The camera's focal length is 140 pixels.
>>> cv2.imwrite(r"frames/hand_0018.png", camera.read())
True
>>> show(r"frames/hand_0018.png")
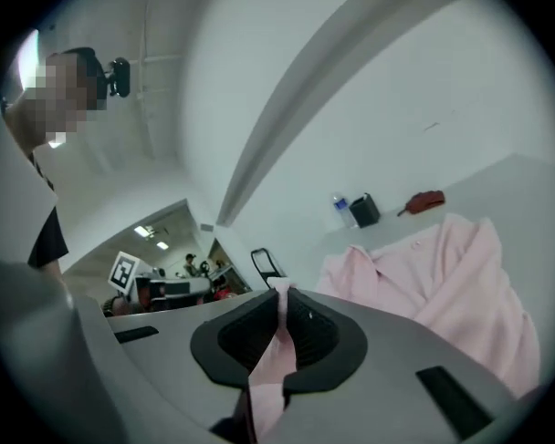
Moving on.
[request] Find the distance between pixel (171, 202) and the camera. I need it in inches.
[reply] 74.5
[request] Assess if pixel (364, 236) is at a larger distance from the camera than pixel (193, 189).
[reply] no
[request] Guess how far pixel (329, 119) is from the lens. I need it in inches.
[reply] 20.5
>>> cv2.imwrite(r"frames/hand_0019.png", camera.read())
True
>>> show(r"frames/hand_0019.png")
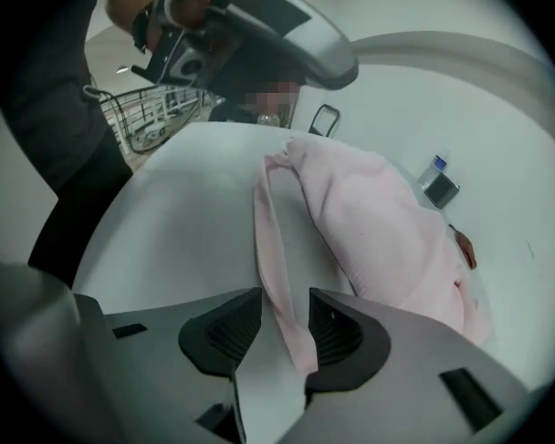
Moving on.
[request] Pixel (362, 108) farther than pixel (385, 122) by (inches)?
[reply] 6.4
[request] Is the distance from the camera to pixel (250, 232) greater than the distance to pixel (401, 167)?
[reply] no
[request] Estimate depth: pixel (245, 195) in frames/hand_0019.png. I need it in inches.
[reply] 7.3
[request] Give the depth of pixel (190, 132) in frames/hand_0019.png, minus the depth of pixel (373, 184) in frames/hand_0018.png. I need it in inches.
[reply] -8.6
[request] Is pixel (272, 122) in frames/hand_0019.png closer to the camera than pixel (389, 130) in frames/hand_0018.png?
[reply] no
